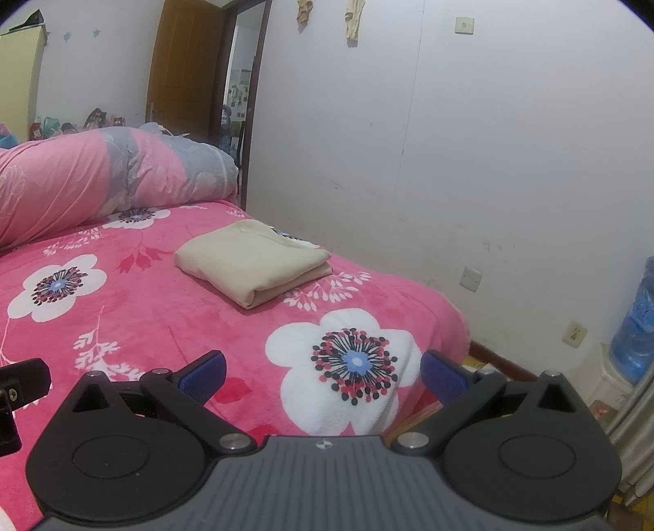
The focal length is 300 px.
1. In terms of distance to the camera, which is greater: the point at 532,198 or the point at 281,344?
the point at 532,198
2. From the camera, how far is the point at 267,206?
203.3 cm
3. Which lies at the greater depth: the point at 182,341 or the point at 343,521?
the point at 182,341
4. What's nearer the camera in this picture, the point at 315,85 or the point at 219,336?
the point at 219,336
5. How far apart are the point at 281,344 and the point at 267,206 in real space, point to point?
175.8 cm
